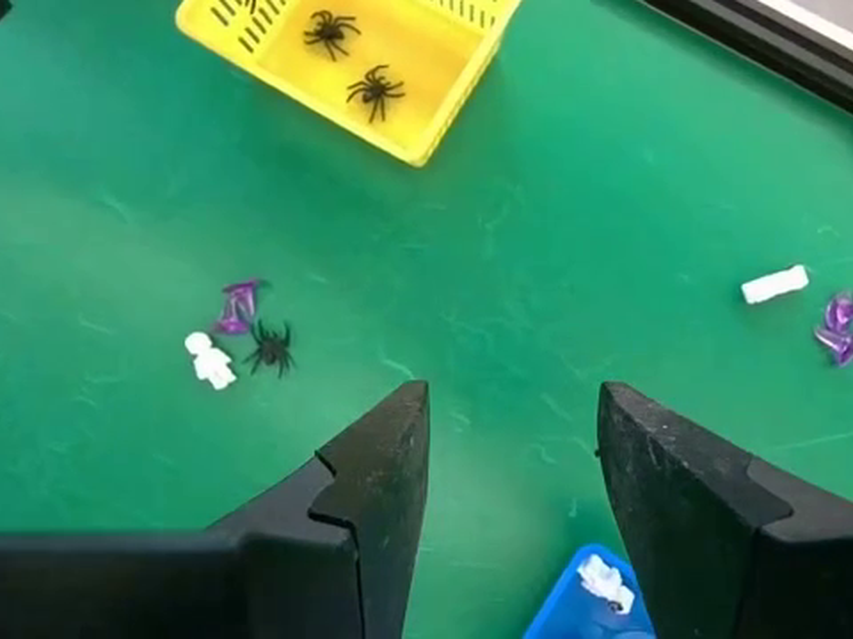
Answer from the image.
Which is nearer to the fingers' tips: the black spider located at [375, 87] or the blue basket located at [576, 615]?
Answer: blue basket
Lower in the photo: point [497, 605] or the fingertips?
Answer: point [497, 605]
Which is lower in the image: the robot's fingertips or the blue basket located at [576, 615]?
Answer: the blue basket located at [576, 615]
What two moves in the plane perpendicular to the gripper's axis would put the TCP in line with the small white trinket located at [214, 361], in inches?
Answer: left 6.3 / down 3.3
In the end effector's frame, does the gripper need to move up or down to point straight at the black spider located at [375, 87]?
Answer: up
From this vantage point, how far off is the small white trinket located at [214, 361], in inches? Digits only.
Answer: 13.0
